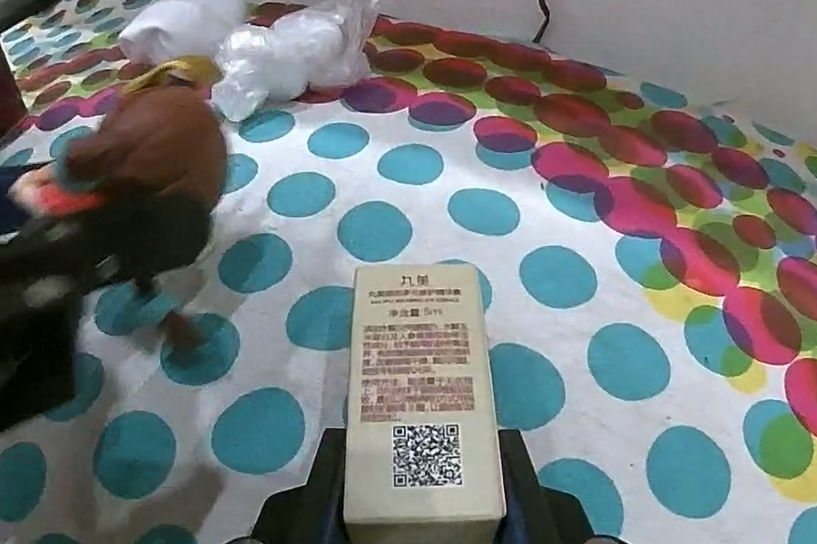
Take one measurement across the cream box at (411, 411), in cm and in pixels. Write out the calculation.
Actual span: about 2.9 cm
Edges: (347, 411), (495, 411)
Span in pixels = 495 - 347 = 148 px
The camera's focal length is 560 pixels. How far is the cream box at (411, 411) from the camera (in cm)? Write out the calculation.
Depth = focal length * actual span / span in pixels = 560 * 2.9 / 148 = 11.0 cm
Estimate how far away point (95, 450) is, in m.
0.129
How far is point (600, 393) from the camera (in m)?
0.141
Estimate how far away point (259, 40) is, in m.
0.205
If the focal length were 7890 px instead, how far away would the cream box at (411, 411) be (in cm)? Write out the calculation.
Depth = focal length * actual span / span in pixels = 7890 * 2.9 / 148 = 154.6 cm
